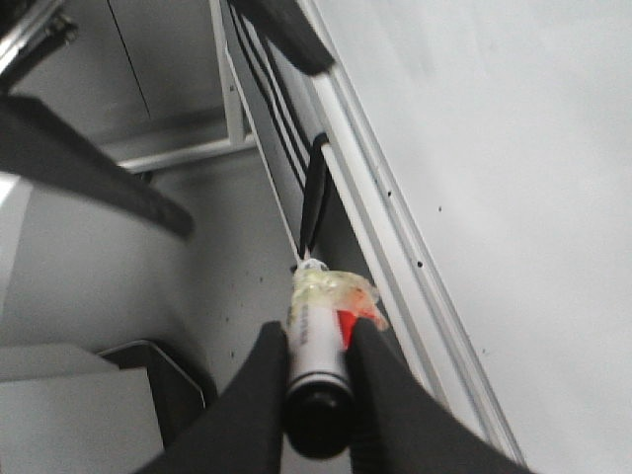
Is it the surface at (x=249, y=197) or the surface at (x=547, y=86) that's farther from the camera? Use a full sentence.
Of the two, the surface at (x=249, y=197) and the surface at (x=547, y=86), the farther is the surface at (x=249, y=197).

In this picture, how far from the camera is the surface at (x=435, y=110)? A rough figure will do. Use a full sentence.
The camera sees the surface at (x=435, y=110) at a depth of 22 cm.

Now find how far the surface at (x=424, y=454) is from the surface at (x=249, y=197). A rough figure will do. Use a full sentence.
The direct distance between the surface at (x=249, y=197) and the surface at (x=424, y=454) works out to 121 cm.

